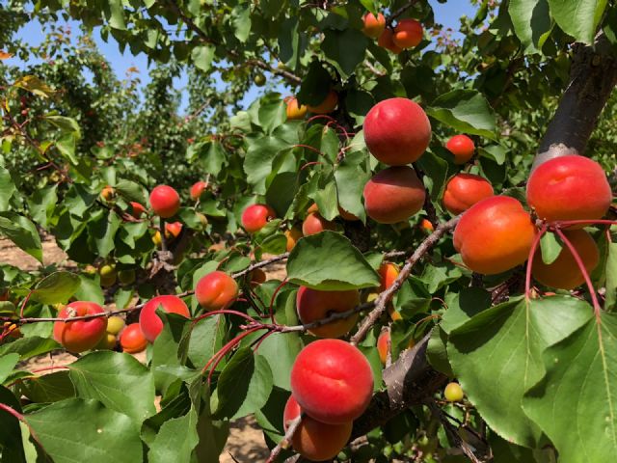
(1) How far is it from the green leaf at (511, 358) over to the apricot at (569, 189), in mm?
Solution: 99
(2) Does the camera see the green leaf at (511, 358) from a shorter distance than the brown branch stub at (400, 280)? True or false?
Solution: true
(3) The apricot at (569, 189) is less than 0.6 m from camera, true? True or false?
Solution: true
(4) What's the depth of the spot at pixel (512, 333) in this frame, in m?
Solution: 0.313
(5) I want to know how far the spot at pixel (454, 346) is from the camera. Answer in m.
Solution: 0.315
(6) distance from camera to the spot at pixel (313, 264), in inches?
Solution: 16.2
